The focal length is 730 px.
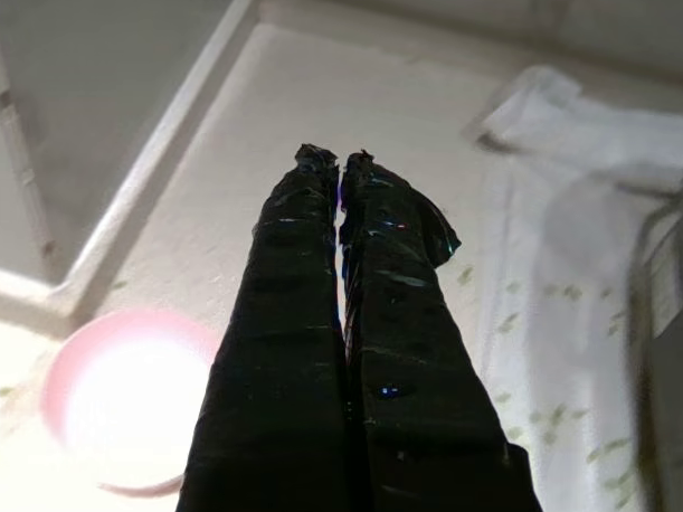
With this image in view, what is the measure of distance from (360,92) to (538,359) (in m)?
0.304

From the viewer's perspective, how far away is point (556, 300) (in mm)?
585

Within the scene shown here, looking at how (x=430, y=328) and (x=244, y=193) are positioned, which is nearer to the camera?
(x=430, y=328)

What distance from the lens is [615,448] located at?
0.518 meters

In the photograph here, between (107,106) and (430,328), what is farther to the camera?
(107,106)

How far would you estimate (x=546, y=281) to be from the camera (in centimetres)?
59.5

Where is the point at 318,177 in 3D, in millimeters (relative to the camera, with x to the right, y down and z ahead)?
(-5, -15, 133)

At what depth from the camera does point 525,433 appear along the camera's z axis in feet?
1.691

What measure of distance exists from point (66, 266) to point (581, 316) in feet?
1.245

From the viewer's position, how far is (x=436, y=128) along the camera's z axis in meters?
0.688

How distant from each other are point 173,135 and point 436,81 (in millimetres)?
277

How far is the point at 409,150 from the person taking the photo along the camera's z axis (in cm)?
66.8

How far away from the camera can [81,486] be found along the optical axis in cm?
44.2

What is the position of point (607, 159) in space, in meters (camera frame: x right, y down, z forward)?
(0.227, -0.085, 0.662)

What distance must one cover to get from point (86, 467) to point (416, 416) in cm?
41.1

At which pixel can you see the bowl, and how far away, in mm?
(108,398), 476 mm

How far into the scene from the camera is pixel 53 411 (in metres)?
0.430

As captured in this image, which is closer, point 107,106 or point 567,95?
point 107,106
